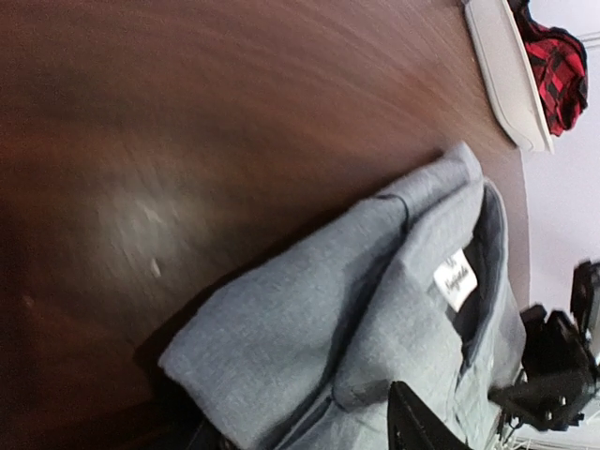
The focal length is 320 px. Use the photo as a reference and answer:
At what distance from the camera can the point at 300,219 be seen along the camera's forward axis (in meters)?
0.122

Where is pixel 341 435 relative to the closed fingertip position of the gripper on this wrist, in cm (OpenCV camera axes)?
(1.1, 1.8, 0.2)

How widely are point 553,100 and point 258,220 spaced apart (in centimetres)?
51.3

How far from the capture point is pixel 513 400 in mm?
185

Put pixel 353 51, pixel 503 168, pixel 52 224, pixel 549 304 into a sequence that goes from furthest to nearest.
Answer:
1. pixel 549 304
2. pixel 503 168
3. pixel 353 51
4. pixel 52 224

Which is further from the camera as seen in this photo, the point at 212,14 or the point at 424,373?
the point at 424,373

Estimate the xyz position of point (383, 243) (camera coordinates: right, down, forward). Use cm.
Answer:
(3.1, 0.3, 12.6)

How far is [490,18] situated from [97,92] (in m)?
0.514

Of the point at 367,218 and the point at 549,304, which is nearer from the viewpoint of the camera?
the point at 367,218

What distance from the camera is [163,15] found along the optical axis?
0.083 meters

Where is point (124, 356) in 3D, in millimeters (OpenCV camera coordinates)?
(-51, 34, 73)

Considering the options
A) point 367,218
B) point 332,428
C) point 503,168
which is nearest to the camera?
point 332,428

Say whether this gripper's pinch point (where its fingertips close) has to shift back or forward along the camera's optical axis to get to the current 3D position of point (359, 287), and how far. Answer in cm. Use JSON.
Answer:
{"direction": "forward", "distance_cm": 2.4}

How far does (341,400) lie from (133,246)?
0.277 feet

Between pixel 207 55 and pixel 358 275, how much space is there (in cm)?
9.8

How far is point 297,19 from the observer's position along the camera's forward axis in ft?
0.416

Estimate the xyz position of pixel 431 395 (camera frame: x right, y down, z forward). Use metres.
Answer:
(0.059, 0.077, 0.130)

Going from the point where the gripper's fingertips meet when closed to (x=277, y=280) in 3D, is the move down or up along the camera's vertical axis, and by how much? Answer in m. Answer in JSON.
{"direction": "up", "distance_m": 0.038}

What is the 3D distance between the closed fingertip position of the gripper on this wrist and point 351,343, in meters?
0.026

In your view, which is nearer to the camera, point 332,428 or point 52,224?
point 52,224

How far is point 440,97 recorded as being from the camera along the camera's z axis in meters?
0.240

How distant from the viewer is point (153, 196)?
0.083m

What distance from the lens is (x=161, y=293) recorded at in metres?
0.083

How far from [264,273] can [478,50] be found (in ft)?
1.590

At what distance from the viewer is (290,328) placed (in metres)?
0.097

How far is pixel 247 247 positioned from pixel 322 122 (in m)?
0.066

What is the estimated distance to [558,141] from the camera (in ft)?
1.799
